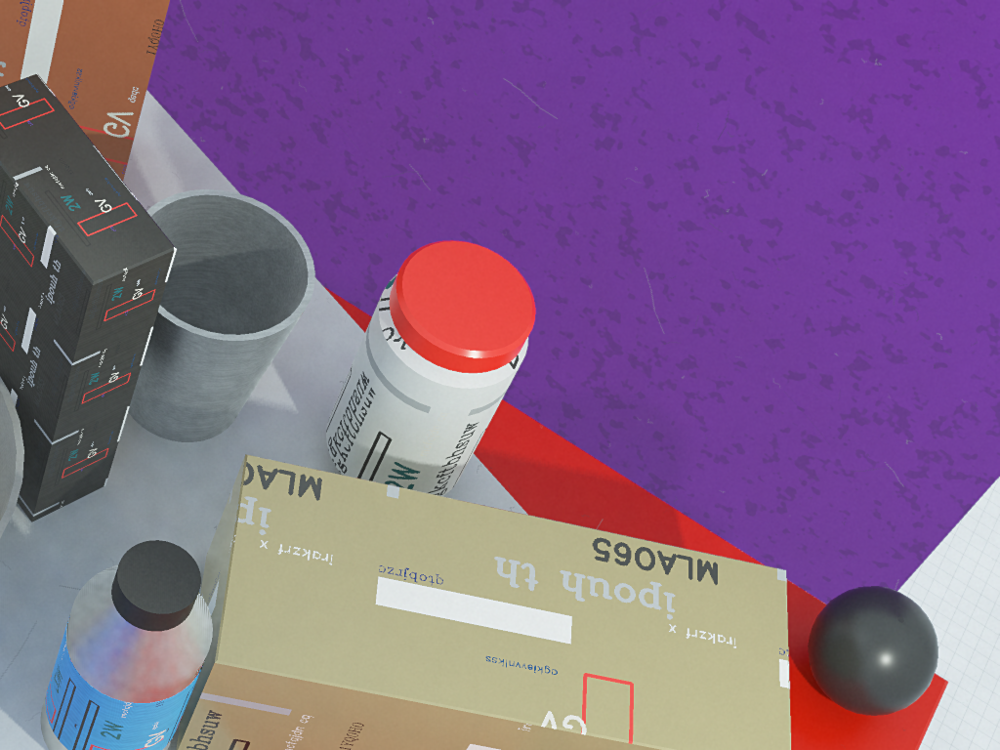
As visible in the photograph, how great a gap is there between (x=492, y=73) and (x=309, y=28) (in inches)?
4.80

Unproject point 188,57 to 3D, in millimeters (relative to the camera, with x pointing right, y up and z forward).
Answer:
(-193, 197, 1382)

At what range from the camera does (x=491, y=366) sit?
2.957 ft

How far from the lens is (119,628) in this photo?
31.32 inches

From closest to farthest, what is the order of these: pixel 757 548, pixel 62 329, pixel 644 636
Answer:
pixel 62 329 → pixel 644 636 → pixel 757 548

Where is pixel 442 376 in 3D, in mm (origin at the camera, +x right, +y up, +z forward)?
(-23, -1, 902)

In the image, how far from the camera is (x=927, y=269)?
3.996 ft

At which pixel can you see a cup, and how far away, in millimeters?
[221, 292], 970 millimeters

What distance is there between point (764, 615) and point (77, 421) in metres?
0.286

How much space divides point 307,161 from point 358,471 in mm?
468

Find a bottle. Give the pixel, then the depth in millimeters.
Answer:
(129, 654), 798 millimeters

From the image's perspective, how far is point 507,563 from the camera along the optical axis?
0.882m

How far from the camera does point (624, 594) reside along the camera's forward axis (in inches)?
35.06

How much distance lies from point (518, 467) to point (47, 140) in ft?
0.951

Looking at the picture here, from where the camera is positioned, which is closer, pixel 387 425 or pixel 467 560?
pixel 467 560

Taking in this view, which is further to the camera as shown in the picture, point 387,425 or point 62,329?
point 387,425

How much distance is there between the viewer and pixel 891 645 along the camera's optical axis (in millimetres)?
953

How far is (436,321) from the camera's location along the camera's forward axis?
35.18 inches

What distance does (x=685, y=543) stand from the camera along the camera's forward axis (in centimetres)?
101.9
